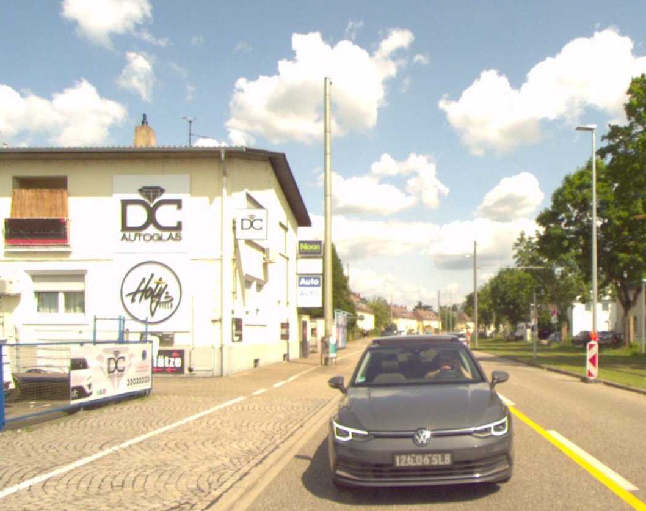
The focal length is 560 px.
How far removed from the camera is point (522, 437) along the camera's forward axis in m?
7.66

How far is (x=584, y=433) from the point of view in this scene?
7.80 m

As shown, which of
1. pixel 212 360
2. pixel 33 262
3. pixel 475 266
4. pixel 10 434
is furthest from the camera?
pixel 475 266

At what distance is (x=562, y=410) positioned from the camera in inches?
403

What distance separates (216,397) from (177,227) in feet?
23.3

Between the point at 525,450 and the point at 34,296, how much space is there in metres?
17.8

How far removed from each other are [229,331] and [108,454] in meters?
10.8

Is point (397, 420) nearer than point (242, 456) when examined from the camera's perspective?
Yes

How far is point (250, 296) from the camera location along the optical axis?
21374 mm

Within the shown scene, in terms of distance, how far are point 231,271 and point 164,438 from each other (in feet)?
33.8

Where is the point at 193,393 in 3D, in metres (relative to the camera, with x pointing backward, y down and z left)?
(-14.67, 3.59, 3.21)

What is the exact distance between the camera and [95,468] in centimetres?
686

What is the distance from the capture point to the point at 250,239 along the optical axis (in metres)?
18.9

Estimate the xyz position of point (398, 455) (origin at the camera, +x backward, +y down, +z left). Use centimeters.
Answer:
(-450, 169, -66)

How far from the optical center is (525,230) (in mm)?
55330

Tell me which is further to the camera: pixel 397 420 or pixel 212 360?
pixel 212 360

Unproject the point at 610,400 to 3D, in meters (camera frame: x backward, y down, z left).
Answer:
(-11.73, 3.32, -6.70)

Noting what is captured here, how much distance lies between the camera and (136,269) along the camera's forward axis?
19.1m

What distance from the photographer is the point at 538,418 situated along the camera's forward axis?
9237mm

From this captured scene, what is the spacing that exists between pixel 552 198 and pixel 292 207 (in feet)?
68.4

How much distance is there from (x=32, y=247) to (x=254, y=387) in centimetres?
895

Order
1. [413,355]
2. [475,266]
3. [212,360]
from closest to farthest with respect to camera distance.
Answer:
[413,355] → [212,360] → [475,266]
